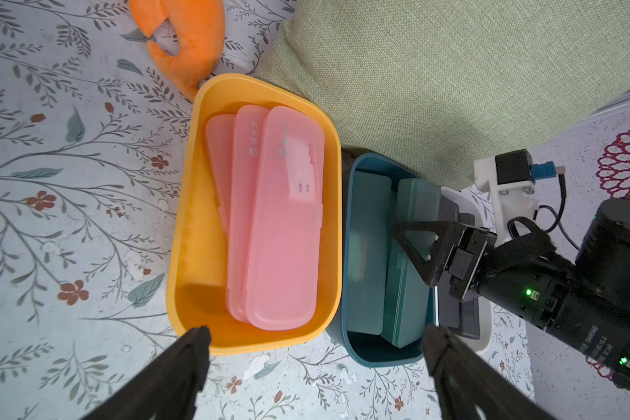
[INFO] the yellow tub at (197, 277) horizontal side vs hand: Left
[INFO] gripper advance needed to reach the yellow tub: 12.2 cm
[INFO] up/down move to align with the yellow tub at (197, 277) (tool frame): 8.1 cm down
